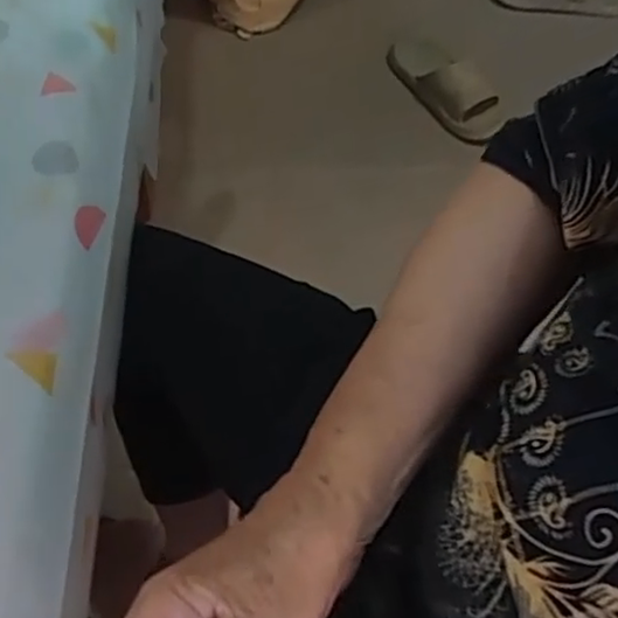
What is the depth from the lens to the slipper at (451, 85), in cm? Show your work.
Edge pixels: (401, 40), (493, 132)
Physical size across the view ≈ 22.8 cm
Size in pixels = √((493 - 401)² + (132 - 40)²) = 130 px
Focal length ≈ 760 px
Depth = focal length × physical size / size in pixels = 760 × 22.8 / 130 = 133.3 cm
